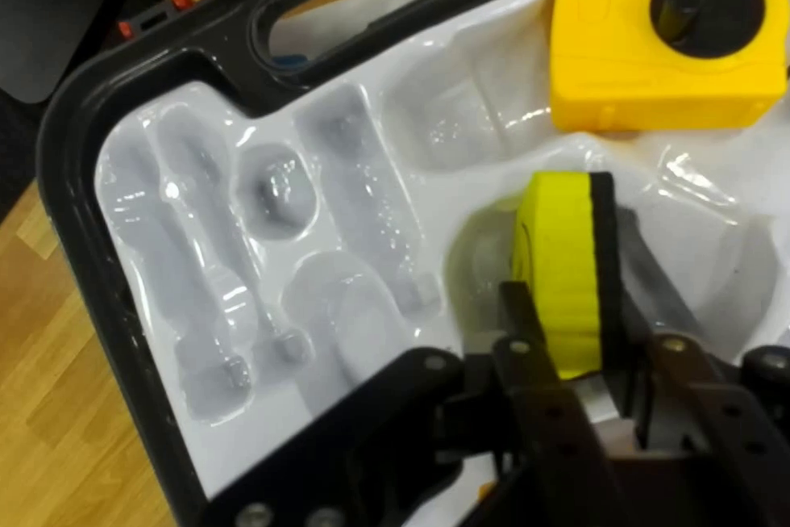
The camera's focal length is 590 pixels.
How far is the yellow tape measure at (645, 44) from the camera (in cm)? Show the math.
Real size ≈ 6.1 cm
Opposite edges: (550, 46), (785, 43)
Size in pixels = √((785 − 550)² + (46 − 43)²) = 235 px
Distance = focal length × real size ÷ size in pixels = 590 × 6.1 ÷ 235 = 15.3 cm
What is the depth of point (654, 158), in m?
0.177
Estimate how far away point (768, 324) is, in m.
0.161
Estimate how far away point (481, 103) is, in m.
0.180
